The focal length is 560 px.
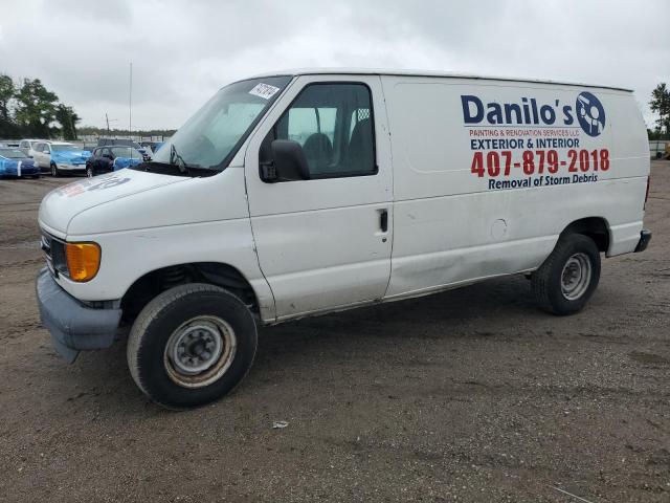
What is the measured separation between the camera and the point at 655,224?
1095 centimetres

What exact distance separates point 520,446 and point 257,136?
96.8 inches

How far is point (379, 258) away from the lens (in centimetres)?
411

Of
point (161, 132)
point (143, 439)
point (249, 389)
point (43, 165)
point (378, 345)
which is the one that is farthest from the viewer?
point (161, 132)

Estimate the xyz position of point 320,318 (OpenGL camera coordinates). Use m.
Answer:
(-0.14, -0.64, -5.38)

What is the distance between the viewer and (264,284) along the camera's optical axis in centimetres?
373

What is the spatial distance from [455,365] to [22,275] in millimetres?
5745

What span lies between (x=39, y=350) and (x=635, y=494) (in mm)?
4374

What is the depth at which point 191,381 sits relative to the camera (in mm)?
3629

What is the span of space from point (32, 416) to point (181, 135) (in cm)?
219

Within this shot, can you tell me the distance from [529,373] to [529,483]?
4.47 ft

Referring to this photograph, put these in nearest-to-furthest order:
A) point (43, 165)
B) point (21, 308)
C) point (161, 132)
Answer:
point (21, 308)
point (43, 165)
point (161, 132)

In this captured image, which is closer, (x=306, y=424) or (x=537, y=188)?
(x=306, y=424)

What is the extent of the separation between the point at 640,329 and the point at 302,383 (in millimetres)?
3134

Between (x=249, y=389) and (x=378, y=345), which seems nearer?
(x=249, y=389)

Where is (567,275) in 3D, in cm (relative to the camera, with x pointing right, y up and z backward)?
(228, -23, -546)

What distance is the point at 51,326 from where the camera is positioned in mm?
3488

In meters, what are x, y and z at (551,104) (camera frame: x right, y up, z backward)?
(1.92, 1.31, -4.96)

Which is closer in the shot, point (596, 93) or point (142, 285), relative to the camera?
point (142, 285)

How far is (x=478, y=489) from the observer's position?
2.80 meters

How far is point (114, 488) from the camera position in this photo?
2879mm

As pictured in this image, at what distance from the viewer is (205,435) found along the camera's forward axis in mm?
3361

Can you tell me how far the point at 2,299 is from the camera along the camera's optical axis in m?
6.07
